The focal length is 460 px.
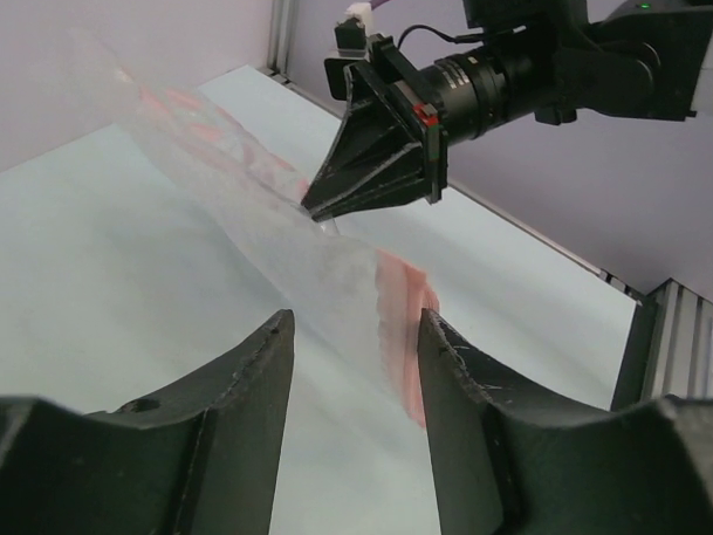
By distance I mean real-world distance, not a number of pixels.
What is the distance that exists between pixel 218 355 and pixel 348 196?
0.765ft

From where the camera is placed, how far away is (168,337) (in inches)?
17.02

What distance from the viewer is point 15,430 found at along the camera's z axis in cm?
3.4

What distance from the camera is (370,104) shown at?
304 mm

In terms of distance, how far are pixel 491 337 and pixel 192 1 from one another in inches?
22.50

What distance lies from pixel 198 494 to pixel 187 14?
68.1 cm

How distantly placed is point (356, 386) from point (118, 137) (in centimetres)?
43.2

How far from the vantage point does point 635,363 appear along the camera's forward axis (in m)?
0.56

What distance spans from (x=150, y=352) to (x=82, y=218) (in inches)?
7.23

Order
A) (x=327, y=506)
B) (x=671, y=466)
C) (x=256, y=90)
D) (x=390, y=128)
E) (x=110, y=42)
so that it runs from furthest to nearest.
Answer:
(x=256, y=90) > (x=110, y=42) > (x=327, y=506) > (x=390, y=128) > (x=671, y=466)

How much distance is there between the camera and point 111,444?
4.5 centimetres

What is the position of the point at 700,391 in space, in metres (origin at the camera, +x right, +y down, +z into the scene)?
(0.416, 0.150, 0.544)

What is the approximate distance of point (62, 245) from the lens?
46.6cm

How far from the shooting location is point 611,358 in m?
0.55

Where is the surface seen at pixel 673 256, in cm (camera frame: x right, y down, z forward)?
(45.4, -1.5, 64.5)

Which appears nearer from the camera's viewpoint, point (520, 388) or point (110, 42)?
point (520, 388)

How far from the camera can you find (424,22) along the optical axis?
2.104ft

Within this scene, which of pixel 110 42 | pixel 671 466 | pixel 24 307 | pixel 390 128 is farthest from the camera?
pixel 110 42

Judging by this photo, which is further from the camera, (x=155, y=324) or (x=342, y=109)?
(x=342, y=109)

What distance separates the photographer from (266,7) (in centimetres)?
72.0

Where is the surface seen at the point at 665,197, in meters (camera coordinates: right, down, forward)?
(0.415, -0.094, 0.605)

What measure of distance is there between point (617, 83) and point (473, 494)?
0.27 meters

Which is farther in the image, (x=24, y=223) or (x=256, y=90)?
(x=256, y=90)
